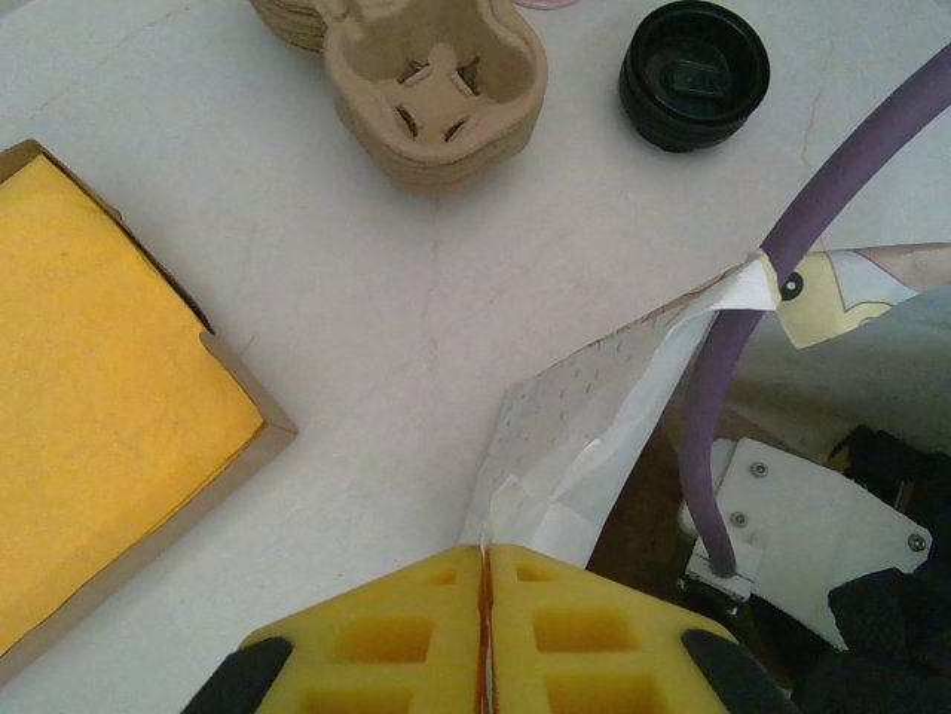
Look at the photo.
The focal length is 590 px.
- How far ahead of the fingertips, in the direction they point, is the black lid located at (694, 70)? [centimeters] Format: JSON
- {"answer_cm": 36}
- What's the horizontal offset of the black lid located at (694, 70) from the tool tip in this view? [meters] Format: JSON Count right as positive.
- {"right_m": 0.14}
